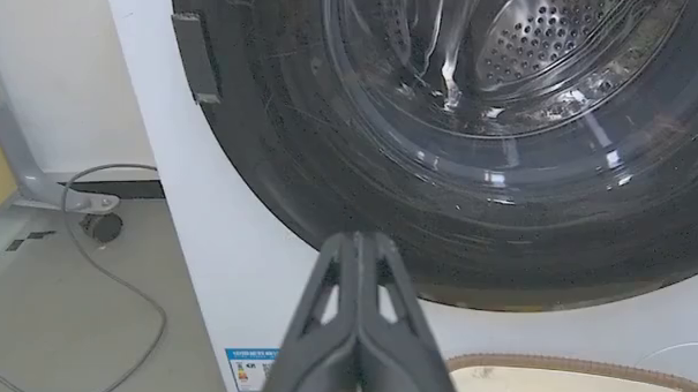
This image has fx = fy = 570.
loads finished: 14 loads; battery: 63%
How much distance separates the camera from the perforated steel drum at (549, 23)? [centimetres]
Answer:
The perforated steel drum at (549, 23) sits about 44.0 cm away.
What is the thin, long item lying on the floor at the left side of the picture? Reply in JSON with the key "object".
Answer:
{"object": "grey cable"}
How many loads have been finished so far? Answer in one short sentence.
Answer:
14 loads have been finished so far.
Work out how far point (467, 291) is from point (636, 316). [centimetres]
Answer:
It's about 18.8 cm.
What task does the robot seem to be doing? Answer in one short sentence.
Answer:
The gripper seems to be working at the front of a washing machine, perhaps to open its door or load laundry.
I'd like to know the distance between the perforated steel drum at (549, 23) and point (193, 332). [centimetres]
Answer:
I get 65.6 cm.
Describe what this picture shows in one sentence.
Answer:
A dark gripper points at the round glass door of a white front-loading washing machine, with a grey floor and a cable on the left and a pale, brown-edged item at the bottom right.
